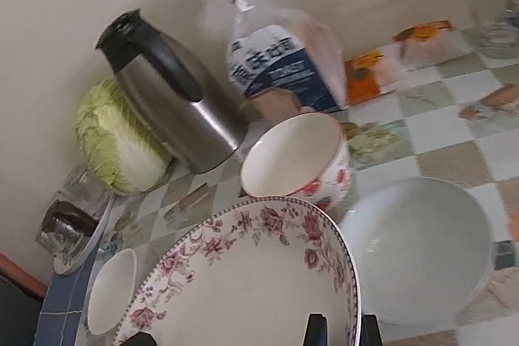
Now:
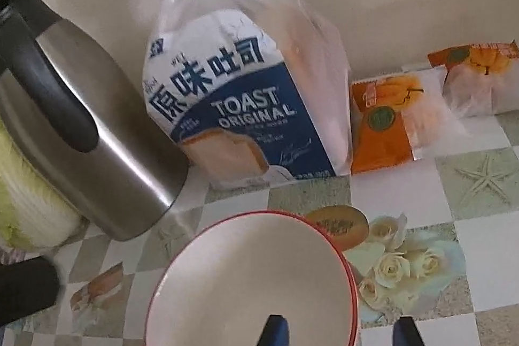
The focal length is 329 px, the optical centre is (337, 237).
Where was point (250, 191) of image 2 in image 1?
hidden
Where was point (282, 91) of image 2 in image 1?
[305, 62]
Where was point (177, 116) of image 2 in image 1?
[248, 82]
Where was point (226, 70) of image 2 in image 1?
[275, 55]
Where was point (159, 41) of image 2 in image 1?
[236, 43]
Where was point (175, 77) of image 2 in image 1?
[248, 61]
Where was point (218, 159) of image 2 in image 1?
[272, 106]
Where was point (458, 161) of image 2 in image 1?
[409, 91]
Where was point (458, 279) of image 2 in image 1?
[406, 142]
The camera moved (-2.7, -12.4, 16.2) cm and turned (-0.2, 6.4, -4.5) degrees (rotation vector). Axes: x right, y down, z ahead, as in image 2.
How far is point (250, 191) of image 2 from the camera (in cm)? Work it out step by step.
Same point in image 1: hidden, so can't triangulate
Depth: about 26.8 cm
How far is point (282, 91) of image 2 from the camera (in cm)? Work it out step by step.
Same point in image 1: (305, 62)
Lens distortion: too large to triangulate
Depth: about 17.6 cm
